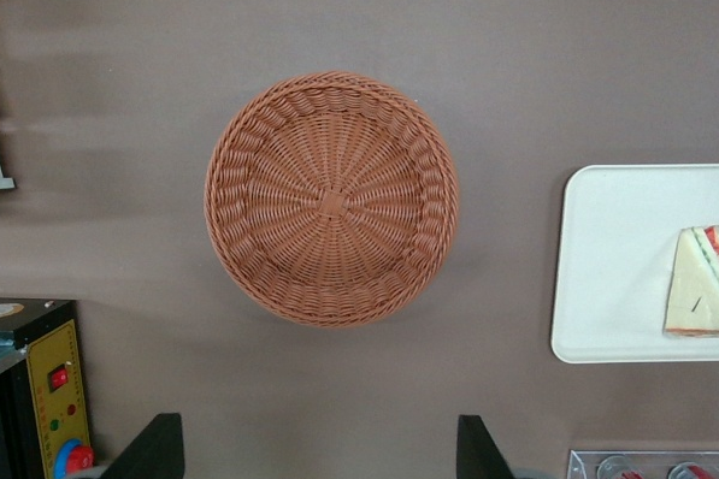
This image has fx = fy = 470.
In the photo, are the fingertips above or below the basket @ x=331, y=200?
below
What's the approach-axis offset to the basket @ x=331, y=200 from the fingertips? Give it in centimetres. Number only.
42.8
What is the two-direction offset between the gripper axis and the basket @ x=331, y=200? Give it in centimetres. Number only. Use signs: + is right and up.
[-1.8, 7.1]
